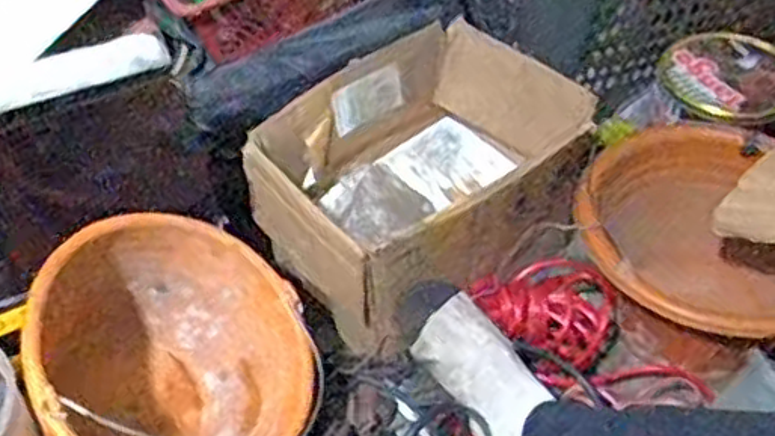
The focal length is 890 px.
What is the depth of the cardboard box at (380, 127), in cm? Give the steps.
Opposite edges: (283, 269), (575, 82)
Actual size ≈ 36.1 cm
Size in pixels = √((575 − 283)² + (269 − 82)²) = 347 px
Depth = focal length × actual size ÷ size in pixels = 890 × 36.1 ÷ 347 = 92.6 cm
